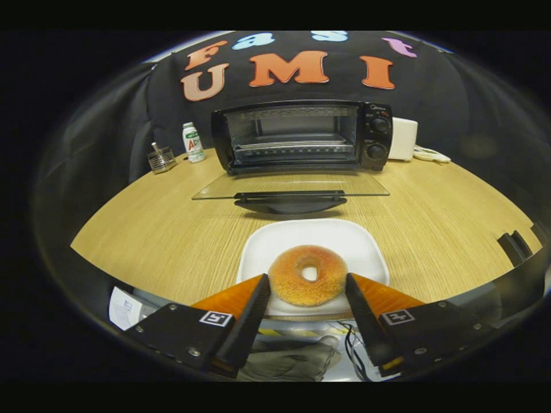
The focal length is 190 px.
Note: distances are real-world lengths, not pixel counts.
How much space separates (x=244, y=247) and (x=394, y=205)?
23.8 cm

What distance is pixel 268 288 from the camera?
0.138m

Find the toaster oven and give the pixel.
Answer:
[303, 137]

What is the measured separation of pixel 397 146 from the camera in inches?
15.73

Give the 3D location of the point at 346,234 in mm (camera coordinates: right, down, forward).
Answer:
(81, 37, 201)

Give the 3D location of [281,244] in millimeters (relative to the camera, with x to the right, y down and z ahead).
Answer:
(6, 49, 205)

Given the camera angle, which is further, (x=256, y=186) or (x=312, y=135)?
(x=312, y=135)

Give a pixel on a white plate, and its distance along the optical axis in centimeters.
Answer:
[309,236], 21.0 centimeters

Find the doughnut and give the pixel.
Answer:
(307,275)

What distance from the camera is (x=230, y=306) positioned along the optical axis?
0.095m

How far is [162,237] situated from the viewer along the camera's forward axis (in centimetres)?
25.1

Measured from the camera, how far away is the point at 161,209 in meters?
0.340

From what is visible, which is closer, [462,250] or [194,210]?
[462,250]

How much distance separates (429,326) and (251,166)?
0.412 m

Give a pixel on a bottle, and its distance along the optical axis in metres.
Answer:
(193, 142), 0.601 metres

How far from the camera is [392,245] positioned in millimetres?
185

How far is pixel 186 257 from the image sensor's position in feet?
0.687

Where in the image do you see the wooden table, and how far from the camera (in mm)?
[154, 229], 276 mm

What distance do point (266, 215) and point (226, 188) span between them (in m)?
0.148

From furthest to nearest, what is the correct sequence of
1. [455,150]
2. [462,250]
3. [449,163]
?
[455,150] > [449,163] > [462,250]

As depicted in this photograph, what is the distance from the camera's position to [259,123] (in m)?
0.534

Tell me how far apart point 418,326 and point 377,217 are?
21.4 centimetres
